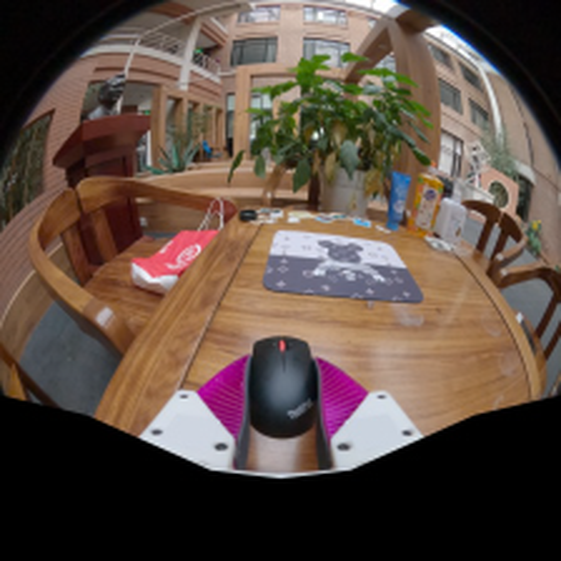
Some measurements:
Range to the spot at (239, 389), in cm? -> About 10.9 centimetres.
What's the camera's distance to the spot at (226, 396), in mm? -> Somewhere near 100 millimetres.
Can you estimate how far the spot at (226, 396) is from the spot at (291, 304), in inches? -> Just about 7.3 inches.
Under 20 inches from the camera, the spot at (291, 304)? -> Yes.
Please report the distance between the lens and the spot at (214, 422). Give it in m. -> I'd estimate 0.078 metres.
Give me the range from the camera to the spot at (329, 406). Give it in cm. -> Approximately 9.3 centimetres.
